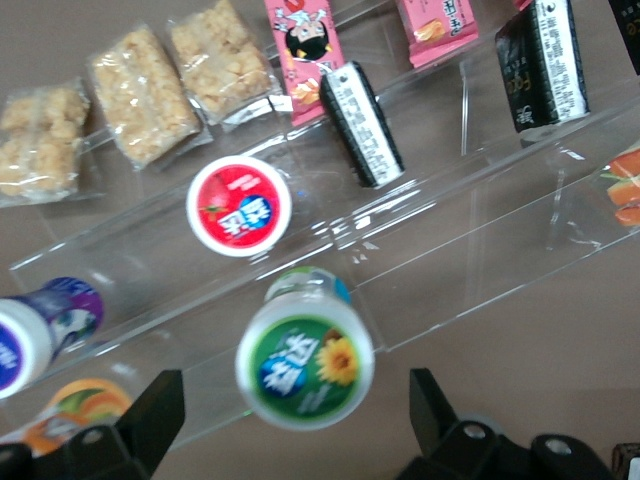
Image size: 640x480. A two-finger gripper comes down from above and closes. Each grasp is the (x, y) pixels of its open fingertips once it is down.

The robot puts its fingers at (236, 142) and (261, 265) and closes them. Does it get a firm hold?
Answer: No

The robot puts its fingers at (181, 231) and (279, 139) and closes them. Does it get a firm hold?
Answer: Yes

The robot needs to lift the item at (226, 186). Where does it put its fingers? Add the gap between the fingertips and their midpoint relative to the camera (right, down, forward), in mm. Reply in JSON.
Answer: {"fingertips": [[182, 201], [315, 200]], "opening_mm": 81, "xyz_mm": [-46, -24, 235]}

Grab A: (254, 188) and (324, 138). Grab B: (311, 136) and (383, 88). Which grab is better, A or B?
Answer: B

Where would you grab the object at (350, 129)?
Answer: [[322, 151], [392, 116]]

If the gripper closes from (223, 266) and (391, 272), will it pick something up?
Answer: No

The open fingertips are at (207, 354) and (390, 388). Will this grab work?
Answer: Yes

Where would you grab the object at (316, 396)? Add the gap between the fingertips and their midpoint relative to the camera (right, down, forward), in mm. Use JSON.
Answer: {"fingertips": [[221, 336], [387, 343]], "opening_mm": 76, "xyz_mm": [-9, 45, 176]}

